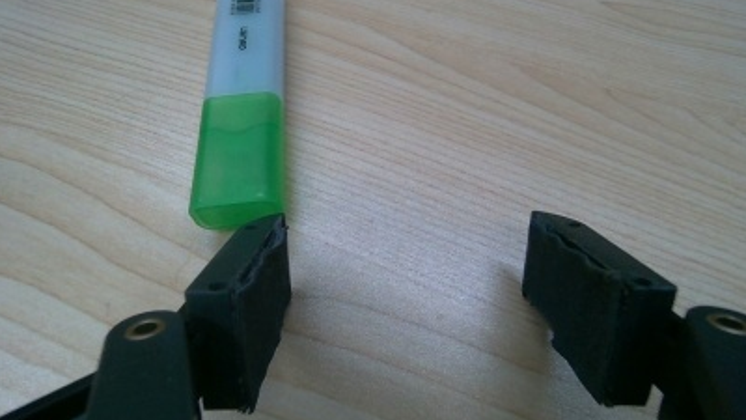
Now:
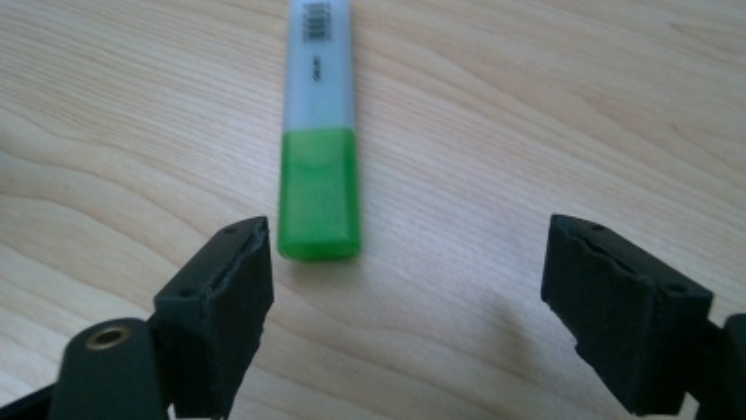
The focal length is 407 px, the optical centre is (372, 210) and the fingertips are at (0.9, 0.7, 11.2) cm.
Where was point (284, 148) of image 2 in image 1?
[204, 113]
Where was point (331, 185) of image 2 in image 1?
[250, 148]
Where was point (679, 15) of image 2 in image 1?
out of view
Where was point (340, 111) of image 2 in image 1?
[265, 77]
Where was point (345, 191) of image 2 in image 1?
[266, 153]
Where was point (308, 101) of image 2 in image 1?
[232, 69]
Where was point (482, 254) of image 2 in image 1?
[415, 218]
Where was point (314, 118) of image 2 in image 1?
[237, 85]
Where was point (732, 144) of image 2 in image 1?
[664, 106]
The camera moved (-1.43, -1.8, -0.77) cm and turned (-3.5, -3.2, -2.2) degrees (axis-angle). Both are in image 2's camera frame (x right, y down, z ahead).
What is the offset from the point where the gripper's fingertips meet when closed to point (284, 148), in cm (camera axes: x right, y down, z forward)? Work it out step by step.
Same point in image 1: (204, 113)
Lens distortion: small
Without the rotation = (204, 113) rotated by (3.5, 3.2, 2.2) degrees = (232, 83)
Parallax in y = 83 - 148 = -65 px
Pixels from centre = 83 - 210 = -127 px
Depth = (focal length · move down - pixels from centre · move ahead) / parallax = (407 · (-1.8) - (-127) · (-0.77)) / (-65) = (-732.6 - 97.79) / (-65) = -830.39 / (-65) = 12.8 cm
Right of the camera = (x - centre x) · depth / focal length = (284 - 372) · 12.8 / 407 = -2.8 cm
Down from the camera = (y - centre y) · depth / focal length = (148 - 210) · 12.8 / 407 = -1.9 cm
From the fingertips = (right, down, depth) - fingertips = (-2.8, -1.9, 12.8) - (0.9, 0.7, 11.2) = (-3.7, -2.6, 1.6) cm
Between the fingers? no
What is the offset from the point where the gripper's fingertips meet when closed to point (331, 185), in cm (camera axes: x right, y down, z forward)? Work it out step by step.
Same point in image 1: (250, 148)
Lens distortion: small
Without the rotation = (250, 148) rotated by (3.5, 3.2, 2.2) degrees = (276, 119)
Parallax in y = 119 - 185 = -66 px
Pixels from centre = 119 - 210 = -91 px
Depth = (focal length · move down - pixels from centre · move ahead) / parallax = (407 · (-1.8) - (-91) · (-0.77)) / (-66) = (-732.6 - 70.07) / (-66) = -802.67 / (-66) = 12.2 cm
Right of the camera = (x - centre x) · depth / focal length = (331 - 372) · 12.2 / 407 = -1.2 cm
Down from the camera = (y - centre y) · depth / focal length = (185 - 210) · 12.2 / 407 = -0.7 cm
From the fingertips = (right, down, depth) - fingertips = (-1.2, -0.7, 12.2) - (0.9, 0.7, 11.2) = (-2.1, -1.4, 1.0) cm
Between the fingers? maybe
